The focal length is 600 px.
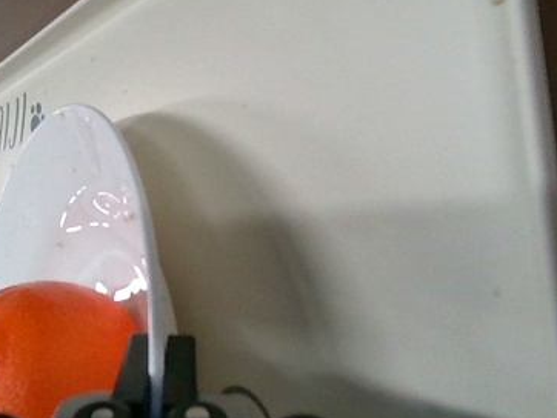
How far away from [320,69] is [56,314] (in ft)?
0.36

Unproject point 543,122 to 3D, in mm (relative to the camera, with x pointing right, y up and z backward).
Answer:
(52, 17, -123)

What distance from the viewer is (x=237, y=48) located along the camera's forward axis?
0.19 meters

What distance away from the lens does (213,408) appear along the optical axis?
123mm

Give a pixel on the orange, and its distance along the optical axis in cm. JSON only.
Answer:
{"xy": [34, 355], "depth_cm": 17.0}

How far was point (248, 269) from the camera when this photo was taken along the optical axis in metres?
0.19

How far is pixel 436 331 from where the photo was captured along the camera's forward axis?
0.471ft

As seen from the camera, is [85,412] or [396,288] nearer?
[85,412]

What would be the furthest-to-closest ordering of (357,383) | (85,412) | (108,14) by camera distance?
(108,14) > (357,383) > (85,412)

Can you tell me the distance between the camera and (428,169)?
5.63 inches

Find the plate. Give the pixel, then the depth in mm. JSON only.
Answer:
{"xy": [71, 208], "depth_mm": 248}

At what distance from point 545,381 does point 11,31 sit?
346 mm

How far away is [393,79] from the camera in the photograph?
0.15 m

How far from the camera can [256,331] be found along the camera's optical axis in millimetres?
188

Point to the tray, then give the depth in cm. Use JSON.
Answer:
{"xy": [325, 92], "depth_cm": 16.5}

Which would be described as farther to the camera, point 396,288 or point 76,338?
point 76,338

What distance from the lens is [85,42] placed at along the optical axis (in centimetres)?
27.0

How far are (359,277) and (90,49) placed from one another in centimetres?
17.8

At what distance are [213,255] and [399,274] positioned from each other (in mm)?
73

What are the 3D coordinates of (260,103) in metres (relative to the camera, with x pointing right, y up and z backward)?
(-0.006, 0.033, -0.184)
